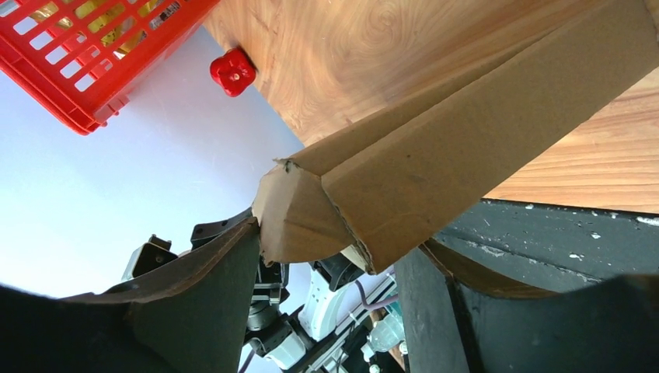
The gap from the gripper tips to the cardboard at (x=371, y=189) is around 2 inches.
